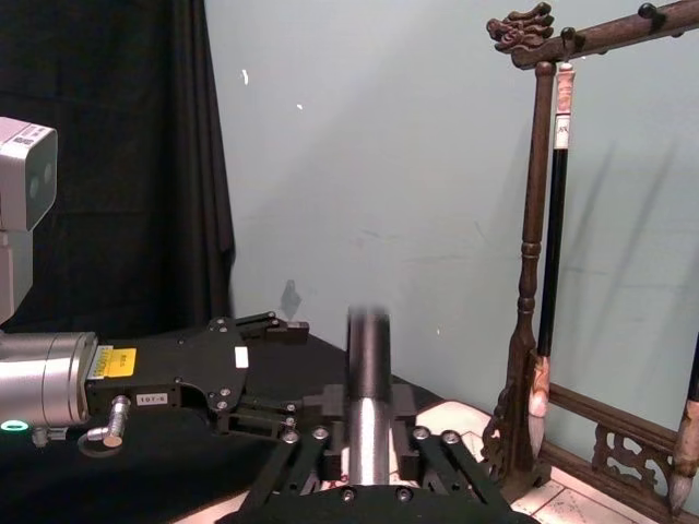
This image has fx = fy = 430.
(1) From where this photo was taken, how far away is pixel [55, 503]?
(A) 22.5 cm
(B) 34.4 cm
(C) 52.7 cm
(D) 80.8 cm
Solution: (B) 34.4 cm
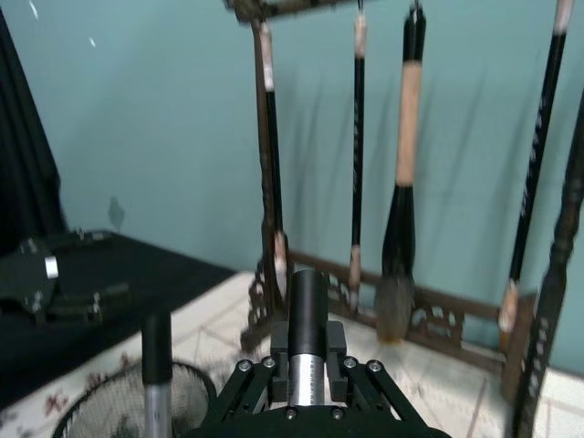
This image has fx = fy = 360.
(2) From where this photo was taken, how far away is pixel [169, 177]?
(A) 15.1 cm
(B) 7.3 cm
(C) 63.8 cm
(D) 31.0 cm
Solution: (C) 63.8 cm
